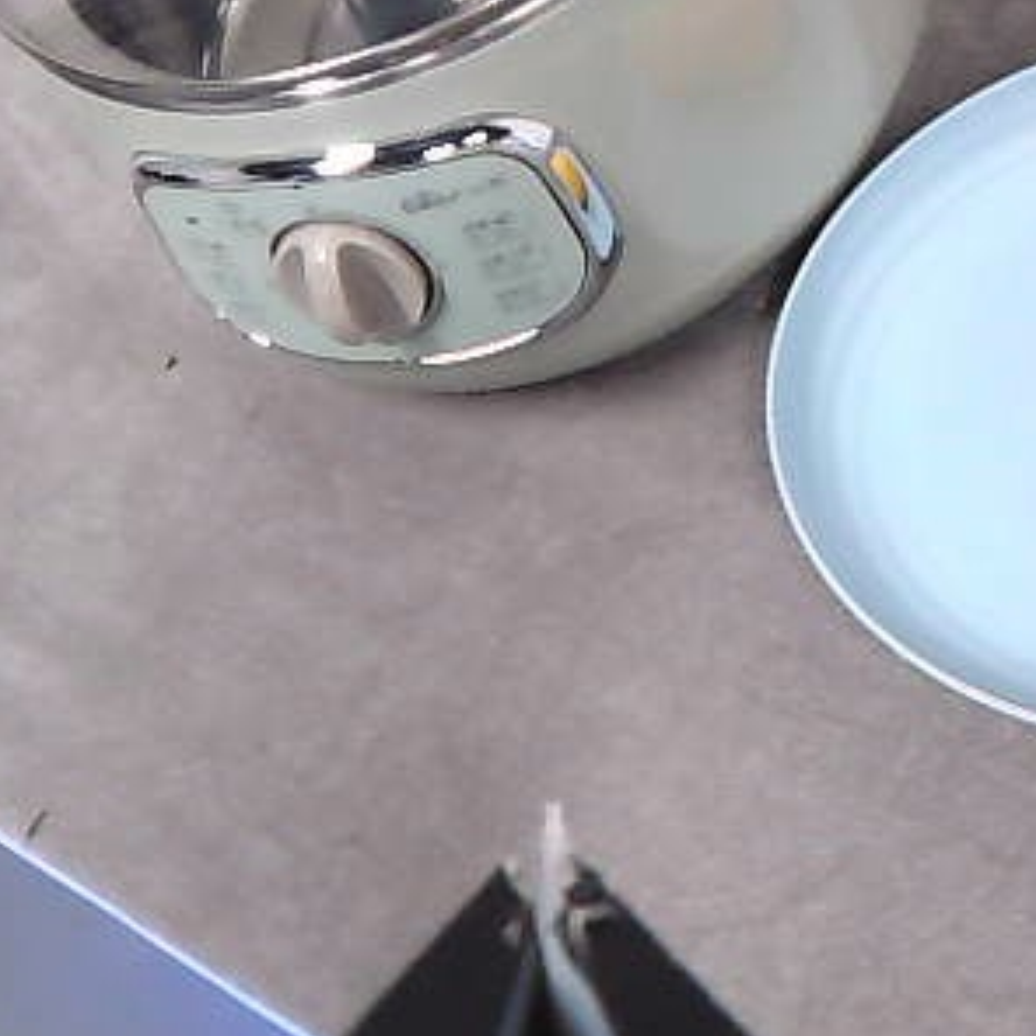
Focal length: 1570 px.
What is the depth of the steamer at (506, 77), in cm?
39.8
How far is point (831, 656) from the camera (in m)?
0.390
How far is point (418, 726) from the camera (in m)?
0.419
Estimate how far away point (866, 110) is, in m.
0.413
